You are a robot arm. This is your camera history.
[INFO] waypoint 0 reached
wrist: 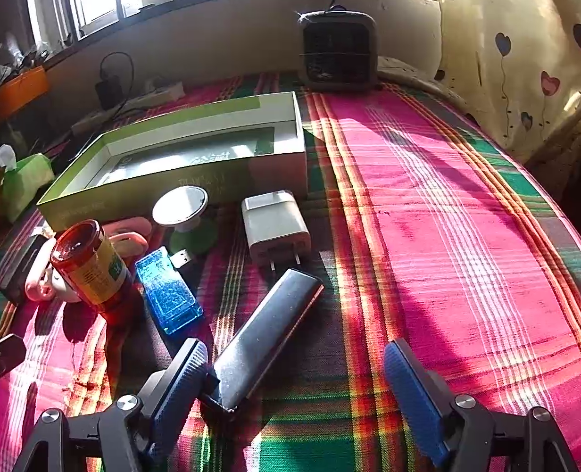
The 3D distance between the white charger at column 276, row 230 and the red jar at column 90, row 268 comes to 0.095 m.
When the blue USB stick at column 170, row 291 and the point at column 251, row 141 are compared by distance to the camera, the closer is the blue USB stick at column 170, row 291.
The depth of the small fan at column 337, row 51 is 0.359 m.
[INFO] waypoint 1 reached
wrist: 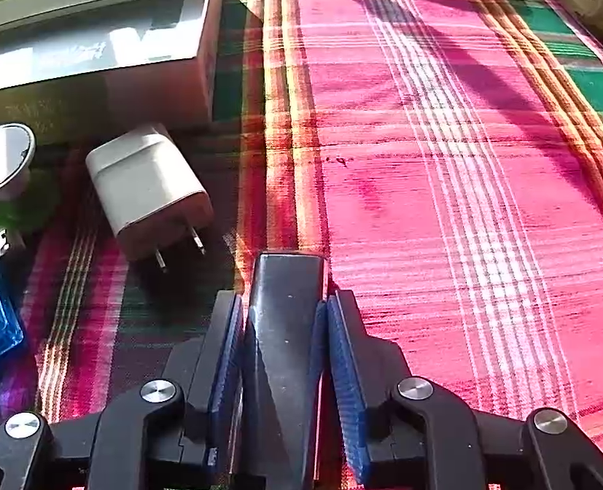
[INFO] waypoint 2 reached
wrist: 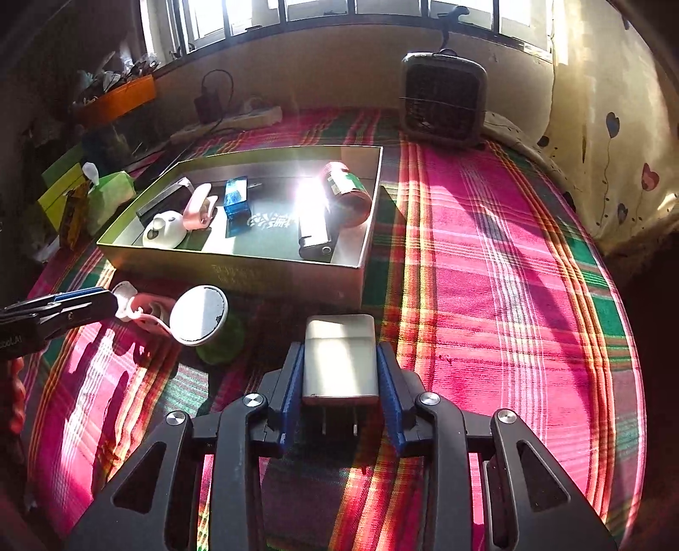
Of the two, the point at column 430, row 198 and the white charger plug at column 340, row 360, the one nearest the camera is the white charger plug at column 340, row 360.
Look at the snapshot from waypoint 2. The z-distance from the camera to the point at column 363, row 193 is 0.170 m.
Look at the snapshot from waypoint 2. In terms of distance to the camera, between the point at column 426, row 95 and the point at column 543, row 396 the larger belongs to the point at column 426, row 95.
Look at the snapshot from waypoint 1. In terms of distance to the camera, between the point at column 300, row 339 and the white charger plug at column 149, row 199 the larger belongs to the white charger plug at column 149, row 199.
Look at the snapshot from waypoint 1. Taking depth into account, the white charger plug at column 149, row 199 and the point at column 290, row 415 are 0.078 m apart.
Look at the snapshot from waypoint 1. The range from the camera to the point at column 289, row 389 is 0.104 m.
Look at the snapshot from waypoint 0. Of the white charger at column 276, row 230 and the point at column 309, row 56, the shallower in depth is the white charger at column 276, row 230.
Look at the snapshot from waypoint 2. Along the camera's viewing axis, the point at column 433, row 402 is 0.076 m out.
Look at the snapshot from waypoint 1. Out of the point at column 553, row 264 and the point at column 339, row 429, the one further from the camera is the point at column 553, row 264.
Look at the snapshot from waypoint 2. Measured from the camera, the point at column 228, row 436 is 0.061 m away.
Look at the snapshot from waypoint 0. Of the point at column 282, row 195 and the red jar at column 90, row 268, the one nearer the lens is the red jar at column 90, row 268.
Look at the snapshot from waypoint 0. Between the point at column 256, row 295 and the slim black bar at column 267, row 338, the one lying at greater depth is the point at column 256, row 295.
